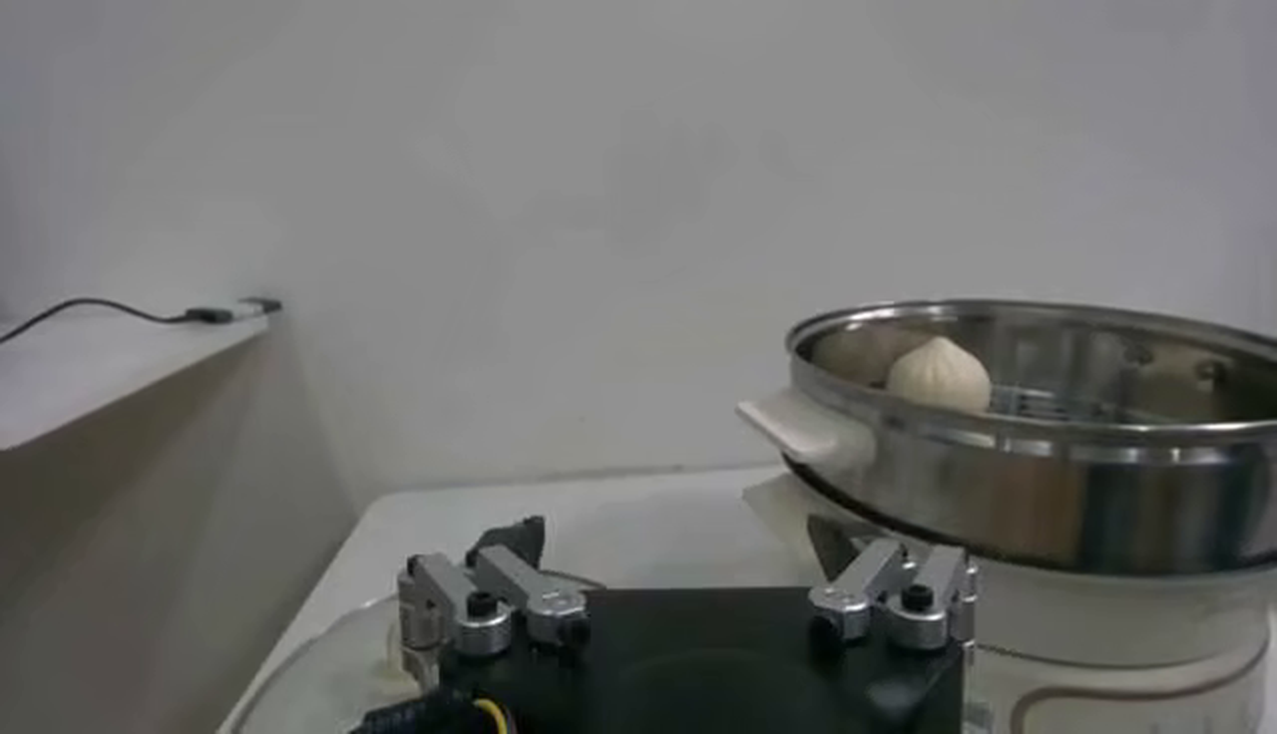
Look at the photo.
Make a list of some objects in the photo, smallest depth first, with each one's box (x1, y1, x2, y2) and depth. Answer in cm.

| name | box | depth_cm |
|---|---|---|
| metal steamer pot | [738, 301, 1277, 580] | 28.0 |
| white electric cooker | [738, 299, 1277, 734] | 28.2 |
| white electric cooker | [219, 467, 1277, 734] | 31.7 |
| white shelf | [0, 313, 267, 451] | 47.6 |
| black cable | [0, 297, 281, 345] | 64.5 |

